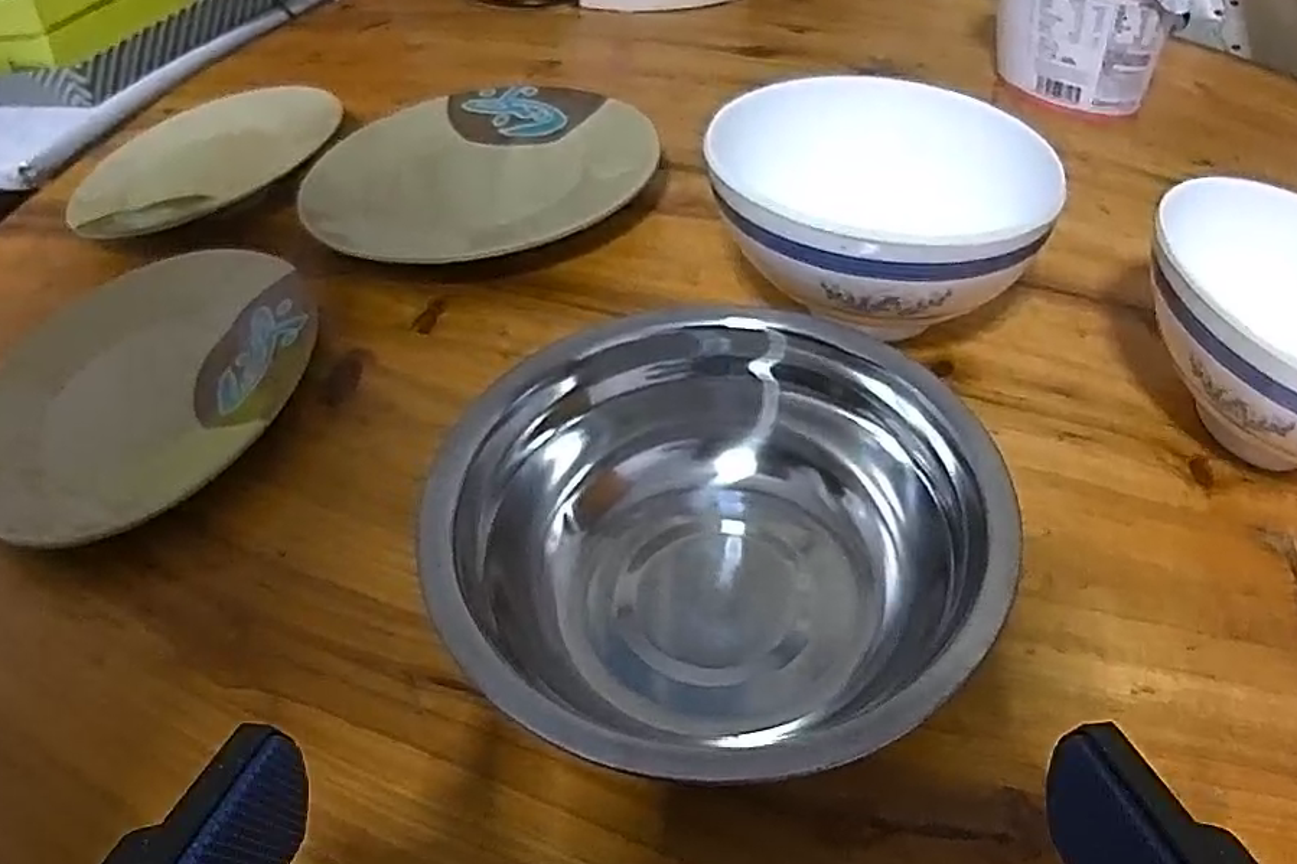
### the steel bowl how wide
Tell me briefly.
127 millimeters, roughly.

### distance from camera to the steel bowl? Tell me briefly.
Roughly 224 millimeters from the viewpoint.

